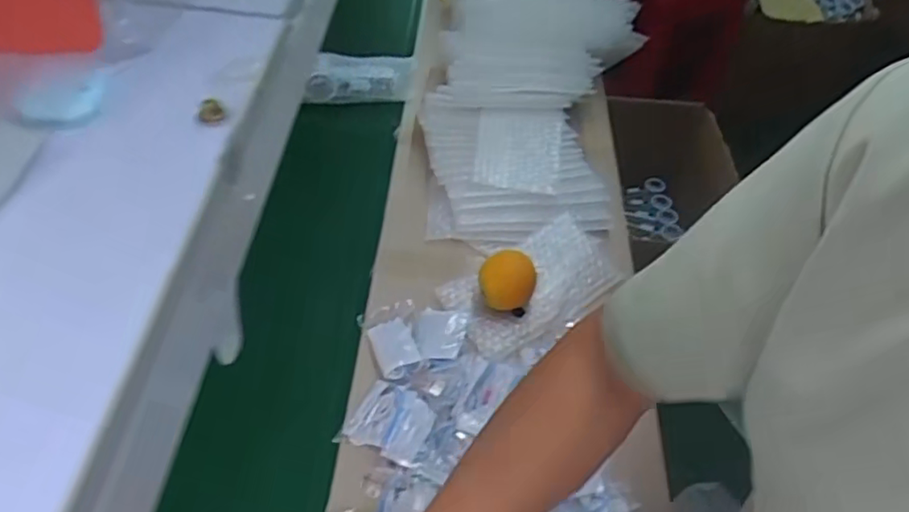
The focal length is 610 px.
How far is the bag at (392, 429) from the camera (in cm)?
64.0
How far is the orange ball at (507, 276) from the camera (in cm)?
73.4
